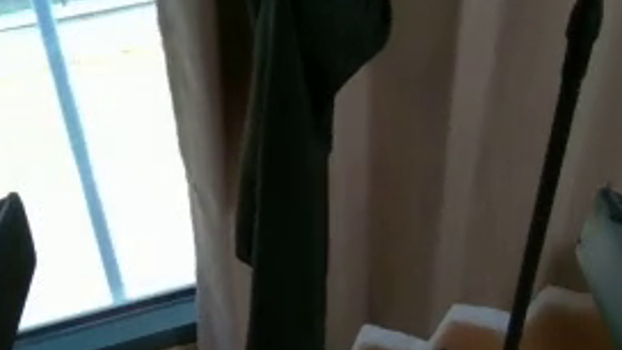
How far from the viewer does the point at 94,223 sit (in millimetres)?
1400

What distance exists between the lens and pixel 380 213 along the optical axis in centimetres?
135.4

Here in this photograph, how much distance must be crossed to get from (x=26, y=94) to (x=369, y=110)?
1.828ft

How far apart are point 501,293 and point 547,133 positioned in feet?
1.269

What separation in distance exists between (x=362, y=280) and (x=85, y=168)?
55.2cm

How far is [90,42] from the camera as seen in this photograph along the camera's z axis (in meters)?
1.208

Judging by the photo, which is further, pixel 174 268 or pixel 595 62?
pixel 174 268

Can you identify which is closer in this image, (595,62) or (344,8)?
(344,8)

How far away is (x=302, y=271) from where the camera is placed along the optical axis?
2.015 feet

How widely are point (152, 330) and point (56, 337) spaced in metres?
0.198

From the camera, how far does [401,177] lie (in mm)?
1288

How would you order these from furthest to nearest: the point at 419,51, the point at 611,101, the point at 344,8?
the point at 611,101
the point at 419,51
the point at 344,8

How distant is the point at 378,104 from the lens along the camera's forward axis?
4.016 ft

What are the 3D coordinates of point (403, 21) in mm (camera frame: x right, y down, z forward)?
(132, -220, 1129)

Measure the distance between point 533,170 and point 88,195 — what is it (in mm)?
802

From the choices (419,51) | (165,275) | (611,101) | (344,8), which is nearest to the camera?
(344,8)

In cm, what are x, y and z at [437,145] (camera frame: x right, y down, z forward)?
(19.9, -4.5, 122.0)

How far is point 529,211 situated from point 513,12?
1.287 feet

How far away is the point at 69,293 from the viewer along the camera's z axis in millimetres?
1476

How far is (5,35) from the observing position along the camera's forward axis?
1.149m

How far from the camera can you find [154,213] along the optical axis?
144.7 cm

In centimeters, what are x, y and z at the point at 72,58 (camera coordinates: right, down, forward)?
(-38.7, -18.8, 121.1)
